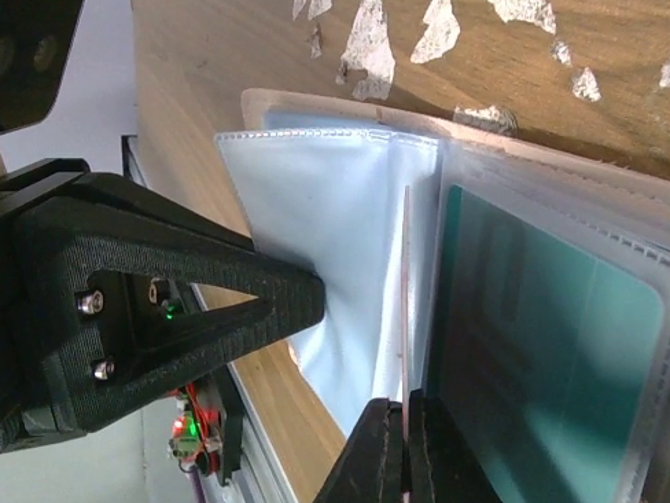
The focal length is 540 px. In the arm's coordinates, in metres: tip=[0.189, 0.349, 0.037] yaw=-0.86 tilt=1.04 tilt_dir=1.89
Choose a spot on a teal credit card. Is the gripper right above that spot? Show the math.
Teal credit card: at (547, 333)
Where the gripper would land: (494, 400)
Offset right in the picture ≈ 0.014 m
Offset up in the picture ≈ 0.017 m
Picture right, in the arm's axes = (cos(yaw), sin(yaw)) = (cos(-0.86), sin(-0.86)) = (0.652, -0.758)
Picture up, in the arm's axes = (-sin(yaw), cos(yaw)) = (0.758, 0.652)
Move = offset right × picture right + offset up × picture up = 0.014 × (0.652, -0.758) + 0.017 × (0.758, 0.652) = (0.022, 0.000) m
Target = tip + move = (0.189, 0.349) + (0.022, 0.000) = (0.211, 0.349) m
Length of the move = √(0.022² + 0.000²) = 0.022 m
Lined up (within 0.02 m)? 0.022 ≥ 0.02, so no
